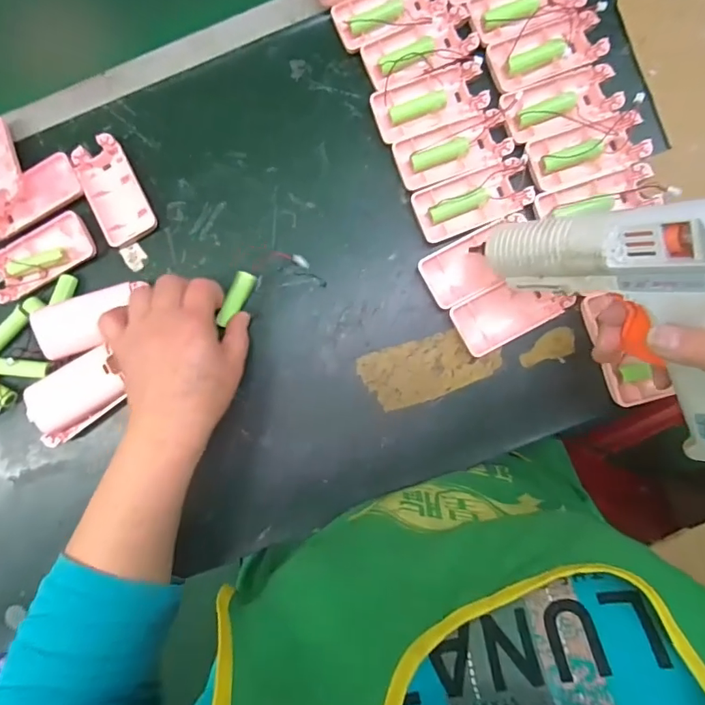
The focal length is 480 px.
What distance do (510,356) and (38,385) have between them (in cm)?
39.1

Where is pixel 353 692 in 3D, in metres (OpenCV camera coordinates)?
(0.000, 0.145, 0.216)

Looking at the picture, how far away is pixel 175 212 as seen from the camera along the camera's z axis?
410mm

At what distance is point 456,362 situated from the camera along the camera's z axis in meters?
0.400

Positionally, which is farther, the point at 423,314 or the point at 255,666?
the point at 423,314

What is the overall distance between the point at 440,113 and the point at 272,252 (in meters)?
0.187

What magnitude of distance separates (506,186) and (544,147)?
44mm

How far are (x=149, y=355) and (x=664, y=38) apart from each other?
0.495 m

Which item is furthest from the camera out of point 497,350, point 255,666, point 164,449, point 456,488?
point 497,350

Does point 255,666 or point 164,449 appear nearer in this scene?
point 255,666

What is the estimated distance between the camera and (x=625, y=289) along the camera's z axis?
296 millimetres

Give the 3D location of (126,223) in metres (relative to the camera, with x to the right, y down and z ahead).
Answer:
(-0.197, -0.114, 0.403)

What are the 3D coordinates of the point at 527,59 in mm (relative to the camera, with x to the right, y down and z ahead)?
(150, -252, 395)

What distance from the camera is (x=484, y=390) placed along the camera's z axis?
39.8 centimetres

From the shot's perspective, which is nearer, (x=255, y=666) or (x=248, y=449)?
(x=255, y=666)

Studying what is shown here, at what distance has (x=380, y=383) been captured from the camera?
40.2 centimetres

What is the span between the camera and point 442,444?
393mm

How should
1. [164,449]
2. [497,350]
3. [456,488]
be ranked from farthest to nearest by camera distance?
1. [497,350]
2. [456,488]
3. [164,449]

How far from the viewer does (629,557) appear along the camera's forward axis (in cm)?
26.5

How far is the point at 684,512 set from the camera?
678 millimetres

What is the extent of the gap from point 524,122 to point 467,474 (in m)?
0.294

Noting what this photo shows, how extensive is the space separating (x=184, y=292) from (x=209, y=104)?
0.188 metres

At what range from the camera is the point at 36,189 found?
40.3 centimetres
